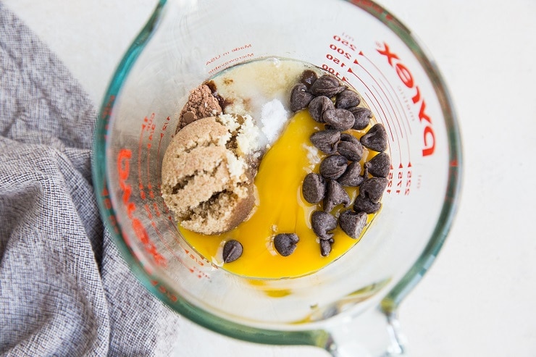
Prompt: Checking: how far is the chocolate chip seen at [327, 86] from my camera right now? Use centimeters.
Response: Roughly 22.7 cm.

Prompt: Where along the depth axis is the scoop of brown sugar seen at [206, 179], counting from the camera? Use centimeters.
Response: Estimated at 21.0 cm.

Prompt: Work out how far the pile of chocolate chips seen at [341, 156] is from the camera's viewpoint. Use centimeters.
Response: It's 22.3 cm away.

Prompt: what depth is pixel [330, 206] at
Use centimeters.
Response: 22.0 cm from the camera.

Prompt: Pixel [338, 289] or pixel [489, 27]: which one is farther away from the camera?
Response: Looks like pixel [489, 27].

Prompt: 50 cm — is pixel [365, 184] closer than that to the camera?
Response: Yes

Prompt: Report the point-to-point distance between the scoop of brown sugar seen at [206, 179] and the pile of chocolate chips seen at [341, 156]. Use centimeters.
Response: 4.3 cm

